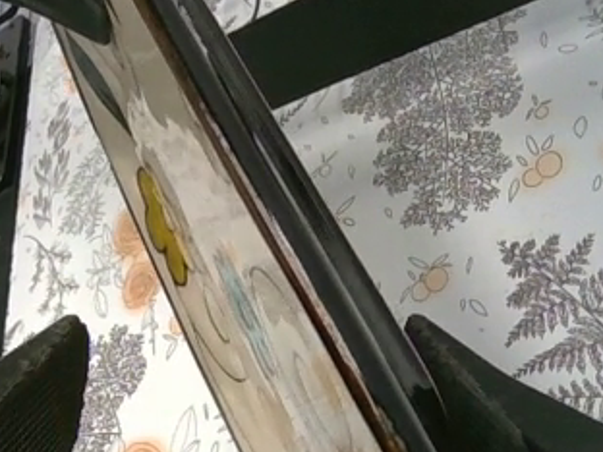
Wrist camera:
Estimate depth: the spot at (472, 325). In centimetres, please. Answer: Approximately 27.9 centimetres
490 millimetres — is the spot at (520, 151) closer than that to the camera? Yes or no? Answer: Yes
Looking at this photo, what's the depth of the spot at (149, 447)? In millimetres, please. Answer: Approximately 343 millimetres
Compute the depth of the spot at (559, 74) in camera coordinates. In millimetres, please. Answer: Approximately 305 millimetres
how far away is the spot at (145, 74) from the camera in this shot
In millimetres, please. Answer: Approximately 179 millimetres
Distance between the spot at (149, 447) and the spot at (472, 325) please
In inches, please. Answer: Approximately 6.3 inches
